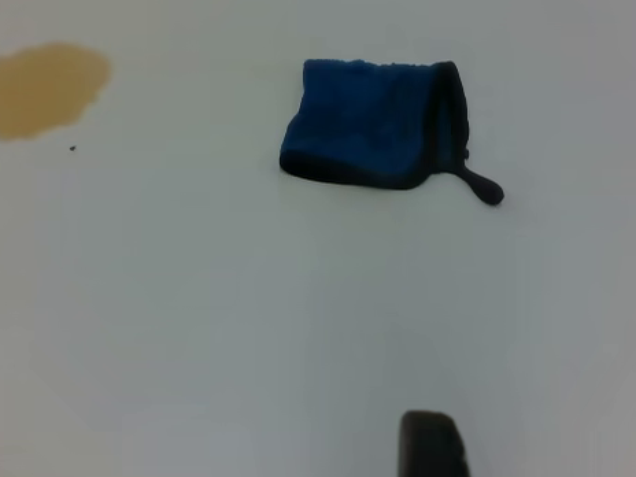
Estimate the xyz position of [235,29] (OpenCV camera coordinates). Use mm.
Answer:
(-65, -164, 652)

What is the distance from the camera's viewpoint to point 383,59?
641 millimetres

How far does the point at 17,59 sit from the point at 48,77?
0.031 meters

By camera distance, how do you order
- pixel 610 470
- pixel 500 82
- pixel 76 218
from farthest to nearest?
pixel 500 82 > pixel 76 218 > pixel 610 470

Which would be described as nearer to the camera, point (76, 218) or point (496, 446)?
point (496, 446)

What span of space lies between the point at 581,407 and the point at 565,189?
158 mm

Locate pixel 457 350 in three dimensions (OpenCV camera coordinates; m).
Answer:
(0.085, 0.068, 0.511)

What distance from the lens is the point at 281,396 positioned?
0.490 metres

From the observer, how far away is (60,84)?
0.613 metres

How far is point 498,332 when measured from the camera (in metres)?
0.519

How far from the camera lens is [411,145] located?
587 mm

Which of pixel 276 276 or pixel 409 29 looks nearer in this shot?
pixel 276 276

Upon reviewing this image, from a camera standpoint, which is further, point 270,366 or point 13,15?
point 13,15

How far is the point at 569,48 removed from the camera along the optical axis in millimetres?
654

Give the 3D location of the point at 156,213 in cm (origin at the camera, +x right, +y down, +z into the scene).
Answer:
(-10.8, -1.7, 55.7)

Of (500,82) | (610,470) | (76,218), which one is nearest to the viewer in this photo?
(610,470)

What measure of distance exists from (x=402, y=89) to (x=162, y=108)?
0.175 meters

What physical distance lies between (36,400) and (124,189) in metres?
0.155

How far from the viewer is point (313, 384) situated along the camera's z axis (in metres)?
0.495

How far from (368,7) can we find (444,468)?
60.4 centimetres

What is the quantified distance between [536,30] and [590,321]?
0.837 feet

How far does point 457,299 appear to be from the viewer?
1.741 feet

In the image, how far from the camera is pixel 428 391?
1.626ft
